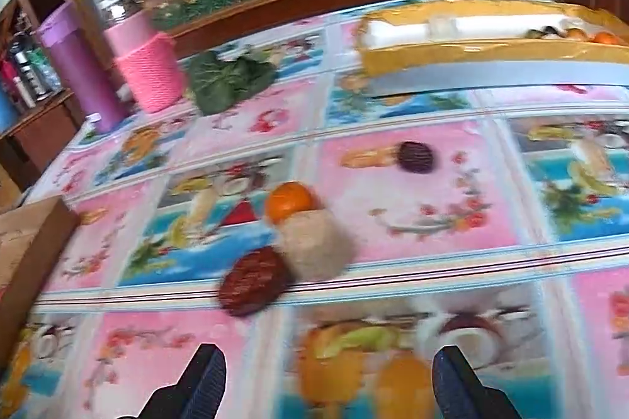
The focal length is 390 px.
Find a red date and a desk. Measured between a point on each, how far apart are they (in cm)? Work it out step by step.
Red date: at (254, 280), depth ≈ 19.5 cm
Desk: at (616, 217), depth ≈ 17.9 cm
Difference in the image plane ≈ 20.8 cm
Depth difference = 19.5 − 17.9 = 1.6 cm
Total distance = √(difference in the image plane² + depth difference²) = √(20.8² + 1.6²) = 20.9 cm
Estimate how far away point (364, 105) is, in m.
0.327
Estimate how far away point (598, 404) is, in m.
0.122
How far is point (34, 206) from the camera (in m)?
0.332
